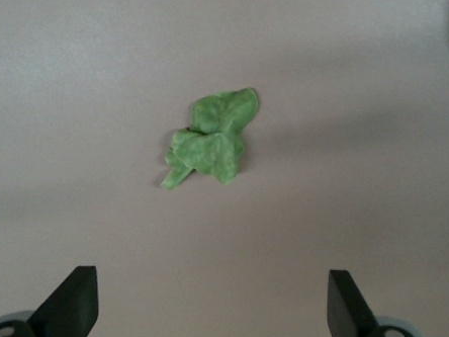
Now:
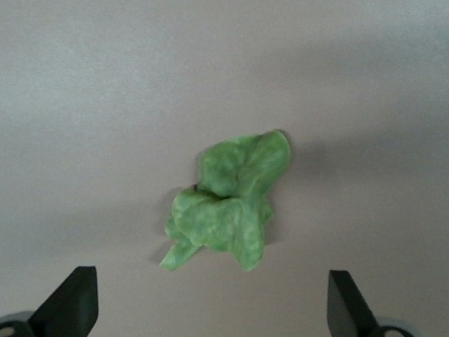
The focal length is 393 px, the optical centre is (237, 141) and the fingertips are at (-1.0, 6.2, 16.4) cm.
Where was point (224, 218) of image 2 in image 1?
[209, 147]
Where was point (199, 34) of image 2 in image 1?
[193, 16]
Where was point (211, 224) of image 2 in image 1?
[200, 152]
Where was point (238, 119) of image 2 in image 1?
[220, 79]
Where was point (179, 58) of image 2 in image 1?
[177, 33]
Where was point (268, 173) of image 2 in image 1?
[241, 116]
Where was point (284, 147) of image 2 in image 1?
[253, 99]
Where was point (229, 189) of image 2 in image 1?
[213, 128]
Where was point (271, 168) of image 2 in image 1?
[243, 113]
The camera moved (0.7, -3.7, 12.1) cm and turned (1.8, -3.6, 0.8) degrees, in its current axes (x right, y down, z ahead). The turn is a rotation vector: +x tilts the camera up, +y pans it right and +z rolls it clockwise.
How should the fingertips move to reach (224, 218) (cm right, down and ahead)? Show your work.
Match in image 1: (209, 147)
Lens distortion: small
Without the rotation = (209, 147) rotated by (-1.8, 3.6, -0.8) degrees = (234, 160)
Shift in y = 160 - 218 = -58 px
Pixels from centre = 160 - 141 = 19 px
Depth = (focal length × move down - pixels from centre × move ahead) / shift = (393 × (-3.7) - 19 × 12.1) / (-58) = (-1454.1 - 229.9) / (-58) = -1684 / (-58) = 29.0 cm
Right of the camera = (x - centre x) × depth / focal length = (224 - 237) × 29.0 / 393 = -1.0 cm
Down from the camera = (y - centre y) × depth / focal length = (218 - 141) × 29.0 / 393 = 5.7 cm
Offset = (right, down, depth) - fingertips = (-1.0, 5.7, 29.0) - (-1.0, 6.2, 16.4) = (0.0, -0.5, 12.6) cm
Between the fingers? no
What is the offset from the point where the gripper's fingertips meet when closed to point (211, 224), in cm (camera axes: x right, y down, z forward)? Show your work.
Match in image 1: (200, 152)
Lens distortion: small
Without the rotation = (200, 152) rotated by (-1.8, 3.6, -0.8) degrees = (225, 165)
Shift in y = 165 - 224 = -59 px
Pixels from centre = 165 - 141 = 24 px
Depth = (focal length × move down - pixels from centre × move ahead) / shift = (393 × (-3.7) - 24 × 12.1) / (-59) = (-1454.1 - 290.4) / (-59) = -1744.5 / (-59) = 29.6 cm
Right of the camera = (x - centre x) × depth / focal length = (211 - 237) × 29.6 / 393 = -2.0 cm
Down from the camera = (y - centre y) × depth / focal length = (224 - 141) × 29.6 / 393 = 6.3 cm
Offset = (right, down, depth) - fingertips = (-2.0, 6.3, 29.6) - (-1.0, 6.2, 16.4) = (-1.0, 0.1, 13.2) cm
Between the fingers? no
